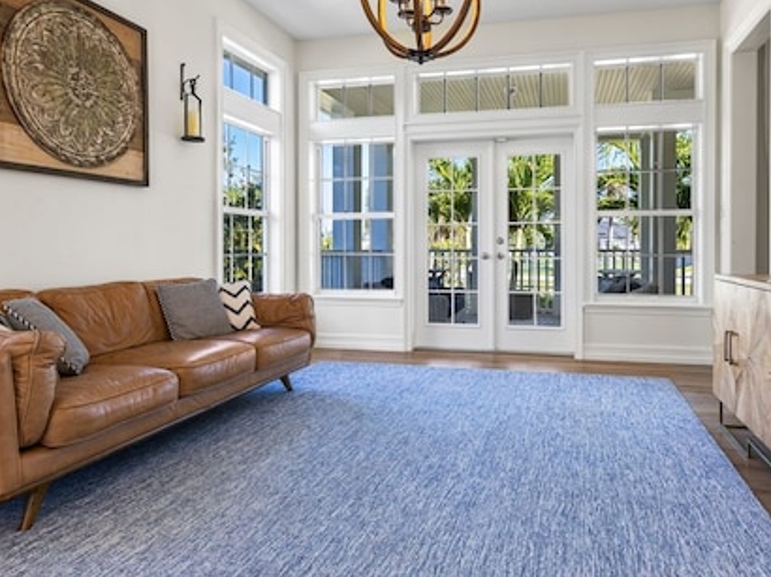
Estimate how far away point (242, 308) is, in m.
3.885
